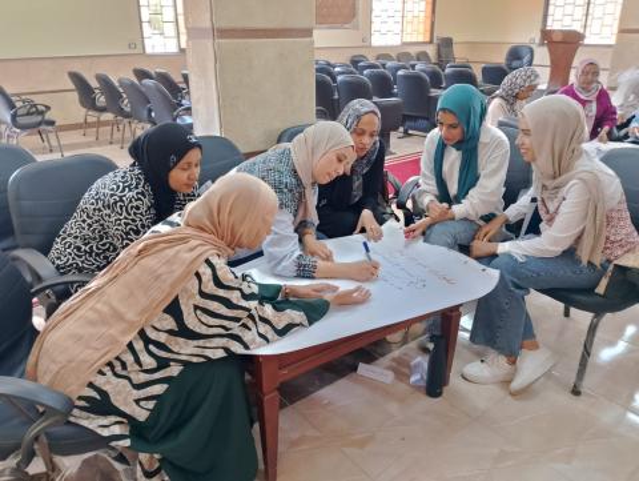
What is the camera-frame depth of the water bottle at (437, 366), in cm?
184.6
